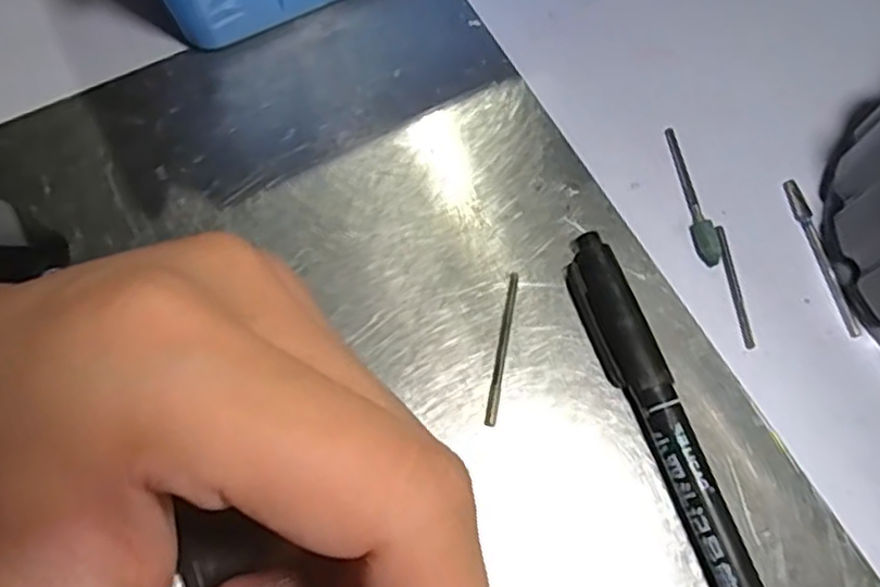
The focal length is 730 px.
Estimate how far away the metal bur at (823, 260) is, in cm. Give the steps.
Endpoints: (787, 180), (855, 338)
True span ≈ 5.1 cm
Span in the image = √((855 − 787)² + (338 − 180)²) = 172 px
Depth = focal length × true span / span in the image = 730 × 5.1 / 172 = 21.6 cm
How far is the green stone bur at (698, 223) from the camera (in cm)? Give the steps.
Endpoints: (671, 128), (708, 267)
True span ≈ 4.4 cm
Span in the image = √((708 − 671)² + (267 − 128)²) = 144 px
Depth = focal length × true span / span in the image = 730 × 4.4 / 144 = 22.3 cm
